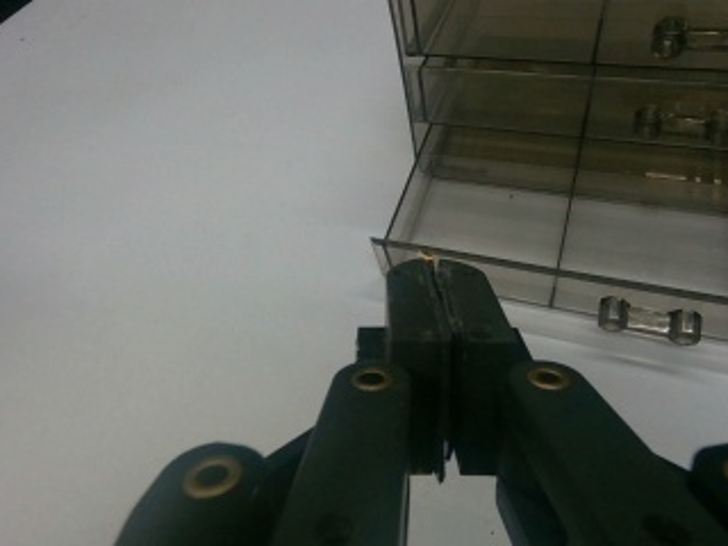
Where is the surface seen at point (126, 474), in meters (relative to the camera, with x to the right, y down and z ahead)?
(-0.098, 0.083, 0.208)

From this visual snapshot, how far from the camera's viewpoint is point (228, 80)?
0.373m

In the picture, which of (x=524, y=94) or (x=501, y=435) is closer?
(x=501, y=435)

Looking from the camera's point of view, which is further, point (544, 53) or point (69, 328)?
point (69, 328)

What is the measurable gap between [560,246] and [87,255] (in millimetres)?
259

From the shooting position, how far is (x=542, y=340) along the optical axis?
0.664ft

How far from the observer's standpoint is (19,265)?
299 mm

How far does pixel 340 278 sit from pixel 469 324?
6.51 inches

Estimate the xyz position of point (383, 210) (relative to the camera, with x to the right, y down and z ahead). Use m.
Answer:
(0.011, -0.033, 0.264)

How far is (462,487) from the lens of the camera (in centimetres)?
17.7

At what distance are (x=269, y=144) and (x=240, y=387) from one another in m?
0.163

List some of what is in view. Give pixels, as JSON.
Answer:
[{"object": "clear handle", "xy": [649, 319]}]

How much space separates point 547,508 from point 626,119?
0.185 meters

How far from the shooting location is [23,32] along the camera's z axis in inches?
19.74

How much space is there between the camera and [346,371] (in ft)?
0.245

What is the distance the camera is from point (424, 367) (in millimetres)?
79

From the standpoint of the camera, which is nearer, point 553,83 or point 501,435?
point 501,435

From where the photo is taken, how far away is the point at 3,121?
0.404 m
